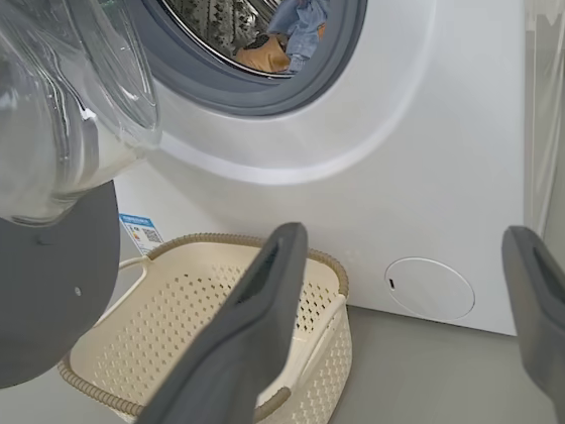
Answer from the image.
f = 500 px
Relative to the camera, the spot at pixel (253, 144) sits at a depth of 55 cm.
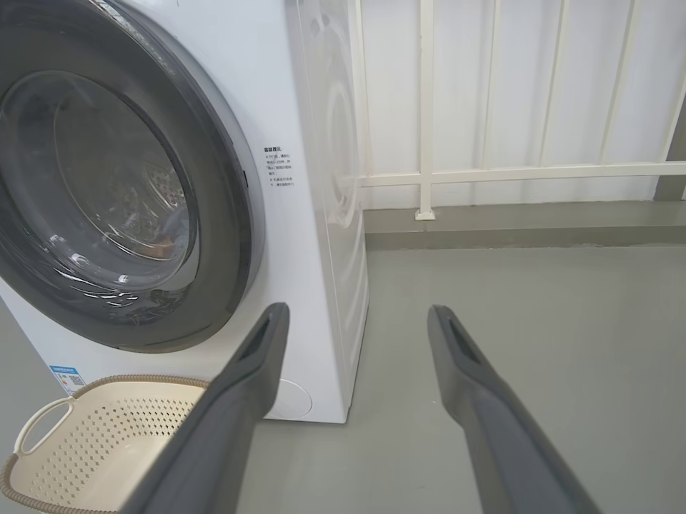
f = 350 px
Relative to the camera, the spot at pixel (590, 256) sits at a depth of 100 cm.
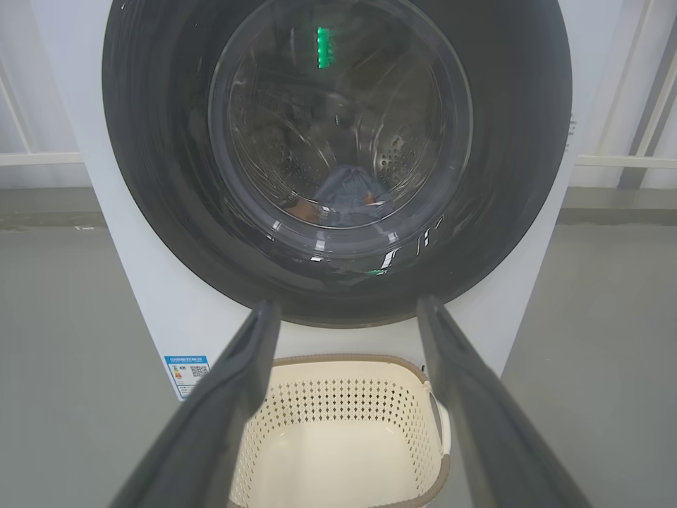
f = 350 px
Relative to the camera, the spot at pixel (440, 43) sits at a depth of 32 cm.
